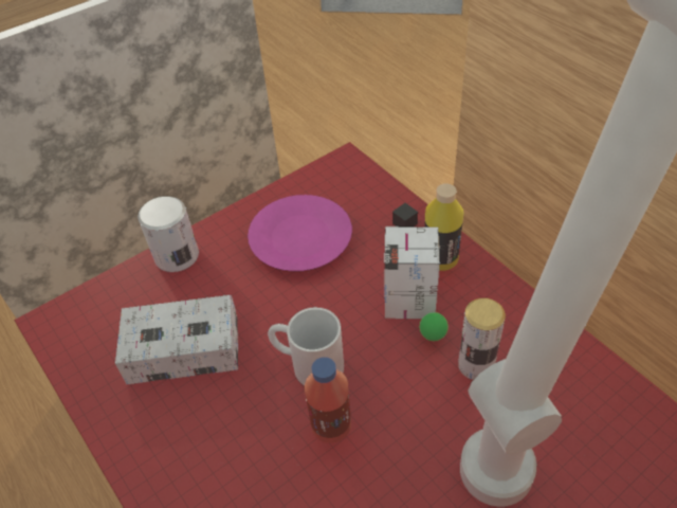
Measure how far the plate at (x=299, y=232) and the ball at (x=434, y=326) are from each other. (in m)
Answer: 0.318 m.
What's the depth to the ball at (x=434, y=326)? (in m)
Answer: 1.020 m.
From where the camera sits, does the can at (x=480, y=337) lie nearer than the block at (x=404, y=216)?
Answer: Yep.
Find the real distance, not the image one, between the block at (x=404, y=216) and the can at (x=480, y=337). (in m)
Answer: 0.330 m.
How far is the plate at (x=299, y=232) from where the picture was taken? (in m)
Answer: 1.211 m.
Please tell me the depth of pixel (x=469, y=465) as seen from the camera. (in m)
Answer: 0.880 m.
